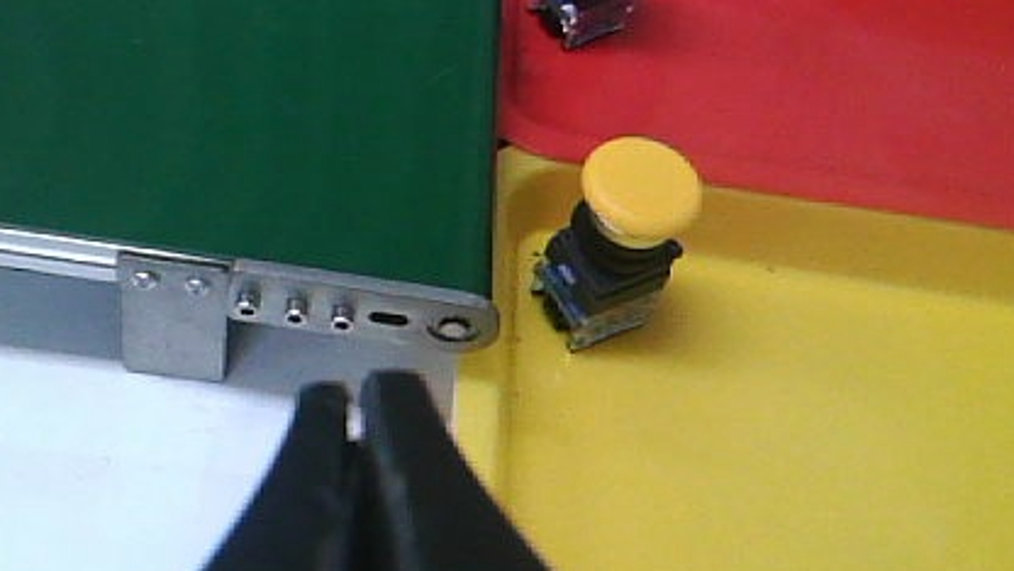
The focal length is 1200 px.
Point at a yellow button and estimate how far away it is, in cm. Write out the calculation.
Location: (639, 184)
Edges: (615, 139), (669, 238)
Size in the image = √((669 - 615)² + (238 - 139)²) = 113 px
True size ≈ 3.7 cm
Distance = focal length × true size / size in the image = 1200 × 3.7 / 113 = 39.3 cm
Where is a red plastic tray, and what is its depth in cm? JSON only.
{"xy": [888, 15], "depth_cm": 54.7}
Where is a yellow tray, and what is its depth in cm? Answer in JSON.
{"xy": [839, 491], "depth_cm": 39.5}
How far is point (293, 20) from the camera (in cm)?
41.2
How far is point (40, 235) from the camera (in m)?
0.349
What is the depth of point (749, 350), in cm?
42.6
